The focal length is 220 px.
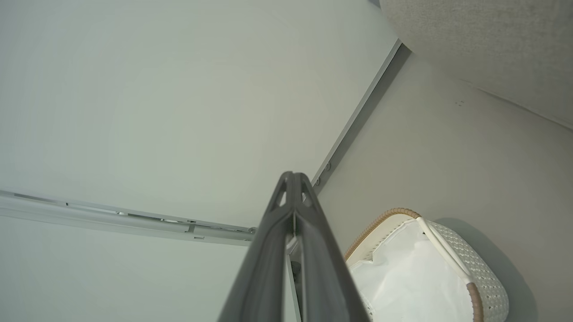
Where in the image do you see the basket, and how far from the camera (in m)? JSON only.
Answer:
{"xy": [474, 285], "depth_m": 0.273}

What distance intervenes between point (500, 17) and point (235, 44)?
1.818 ft

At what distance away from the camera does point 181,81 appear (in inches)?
24.10

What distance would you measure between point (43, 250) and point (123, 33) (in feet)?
2.12

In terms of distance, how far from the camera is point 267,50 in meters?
0.61

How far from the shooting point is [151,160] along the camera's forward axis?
2.412 feet

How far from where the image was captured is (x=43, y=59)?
507mm

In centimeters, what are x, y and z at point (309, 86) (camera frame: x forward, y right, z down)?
(68.1, 7.3, -23.2)

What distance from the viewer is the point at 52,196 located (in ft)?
2.44

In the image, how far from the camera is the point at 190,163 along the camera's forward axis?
775 mm

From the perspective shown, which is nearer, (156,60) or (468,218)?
(468,218)

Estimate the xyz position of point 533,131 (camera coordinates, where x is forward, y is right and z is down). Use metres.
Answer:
(0.365, 0.431, -0.053)

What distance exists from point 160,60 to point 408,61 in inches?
28.32

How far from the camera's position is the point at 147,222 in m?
0.80

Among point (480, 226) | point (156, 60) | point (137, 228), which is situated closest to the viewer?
point (480, 226)

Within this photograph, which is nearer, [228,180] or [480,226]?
[480,226]

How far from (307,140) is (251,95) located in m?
0.25

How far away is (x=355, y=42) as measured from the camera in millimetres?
624
